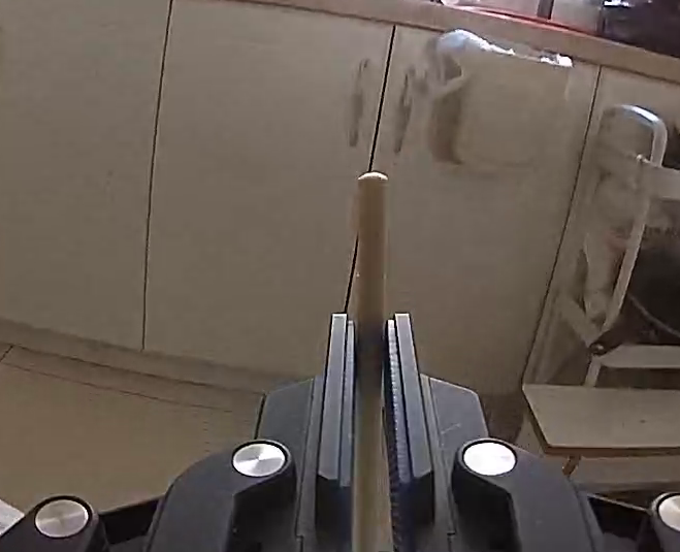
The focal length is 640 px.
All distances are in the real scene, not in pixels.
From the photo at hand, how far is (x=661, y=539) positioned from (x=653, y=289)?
1071 mm

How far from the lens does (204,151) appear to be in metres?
1.037

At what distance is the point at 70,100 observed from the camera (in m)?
0.997

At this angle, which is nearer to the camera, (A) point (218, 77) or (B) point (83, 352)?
(A) point (218, 77)

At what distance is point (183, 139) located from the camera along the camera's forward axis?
102.9 cm

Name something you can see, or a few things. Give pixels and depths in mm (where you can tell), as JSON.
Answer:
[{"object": "white trolley", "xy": [665, 329], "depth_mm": 939}, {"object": "pale wooden chopstick", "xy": [370, 247]}]

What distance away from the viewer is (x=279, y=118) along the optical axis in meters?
1.016

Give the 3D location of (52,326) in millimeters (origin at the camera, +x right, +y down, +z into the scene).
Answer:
(-571, 116, 1178)

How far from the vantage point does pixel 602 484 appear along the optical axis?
0.835 metres

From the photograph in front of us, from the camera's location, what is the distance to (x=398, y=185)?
1.056m

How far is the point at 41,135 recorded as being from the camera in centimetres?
102.0

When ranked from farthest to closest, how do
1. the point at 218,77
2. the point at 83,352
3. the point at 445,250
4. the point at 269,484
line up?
the point at 83,352, the point at 445,250, the point at 218,77, the point at 269,484

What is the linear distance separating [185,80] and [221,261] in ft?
1.057

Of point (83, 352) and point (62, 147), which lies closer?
point (62, 147)

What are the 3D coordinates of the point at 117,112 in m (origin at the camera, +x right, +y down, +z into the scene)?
(-0.381, -0.267, 1.008)

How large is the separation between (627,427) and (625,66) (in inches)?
23.95

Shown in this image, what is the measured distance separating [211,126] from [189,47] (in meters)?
0.136

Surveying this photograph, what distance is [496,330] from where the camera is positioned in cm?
117.2
